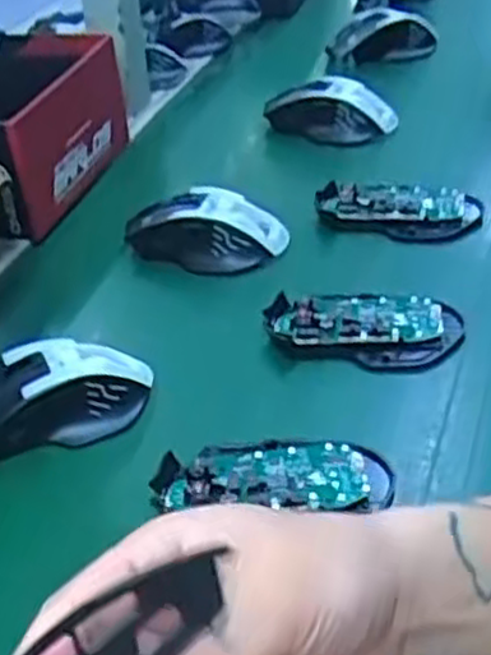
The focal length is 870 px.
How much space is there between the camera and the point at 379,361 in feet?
1.691

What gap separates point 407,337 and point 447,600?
269mm

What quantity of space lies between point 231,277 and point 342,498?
0.766ft

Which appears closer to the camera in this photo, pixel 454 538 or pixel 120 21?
pixel 454 538

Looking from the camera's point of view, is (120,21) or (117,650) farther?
(120,21)

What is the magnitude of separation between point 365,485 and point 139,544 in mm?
195

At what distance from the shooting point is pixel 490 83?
1143 millimetres

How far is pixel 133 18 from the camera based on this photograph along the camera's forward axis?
824 millimetres

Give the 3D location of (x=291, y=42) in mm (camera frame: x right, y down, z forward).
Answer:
(54, -333, 1120)

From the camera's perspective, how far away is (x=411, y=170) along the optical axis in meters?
1.269

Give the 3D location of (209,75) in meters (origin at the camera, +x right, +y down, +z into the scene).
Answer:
(-0.039, -0.257, 0.970)

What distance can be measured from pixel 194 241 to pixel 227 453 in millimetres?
203

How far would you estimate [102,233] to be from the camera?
692 millimetres

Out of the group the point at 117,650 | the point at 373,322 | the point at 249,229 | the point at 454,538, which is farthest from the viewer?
the point at 249,229

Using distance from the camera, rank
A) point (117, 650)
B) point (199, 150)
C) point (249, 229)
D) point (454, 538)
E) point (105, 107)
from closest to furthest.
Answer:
point (117, 650) → point (454, 538) → point (249, 229) → point (105, 107) → point (199, 150)

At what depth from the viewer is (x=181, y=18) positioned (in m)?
0.982

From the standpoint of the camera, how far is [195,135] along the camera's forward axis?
943 millimetres

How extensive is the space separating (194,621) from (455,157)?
3.636ft

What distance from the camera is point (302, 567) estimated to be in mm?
245

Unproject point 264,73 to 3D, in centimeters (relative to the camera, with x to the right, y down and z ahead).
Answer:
(2.0, -27.5, 103.3)

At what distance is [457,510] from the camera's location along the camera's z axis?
28.7 centimetres

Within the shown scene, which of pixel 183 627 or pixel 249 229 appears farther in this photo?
pixel 249 229

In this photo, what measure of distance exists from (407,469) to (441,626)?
0.549 feet
